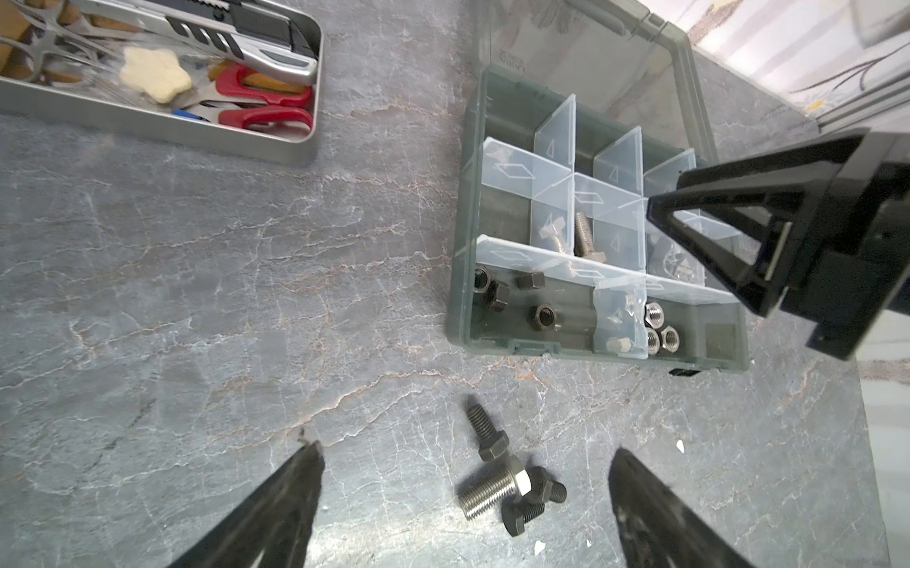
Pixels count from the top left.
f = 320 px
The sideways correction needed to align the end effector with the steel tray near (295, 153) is 105 millimetres to the left.
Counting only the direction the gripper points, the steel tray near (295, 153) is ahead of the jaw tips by 149 millimetres.
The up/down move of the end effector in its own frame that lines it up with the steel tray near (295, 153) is 65 millimetres up.
